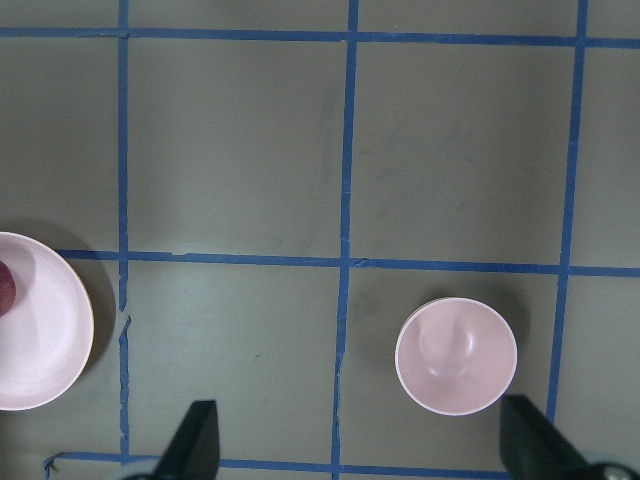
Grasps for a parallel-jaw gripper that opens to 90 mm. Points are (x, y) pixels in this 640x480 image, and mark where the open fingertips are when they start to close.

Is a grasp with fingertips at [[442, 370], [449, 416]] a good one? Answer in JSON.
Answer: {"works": true}

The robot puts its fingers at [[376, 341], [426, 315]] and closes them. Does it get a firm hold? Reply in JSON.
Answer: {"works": false, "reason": "slips"}

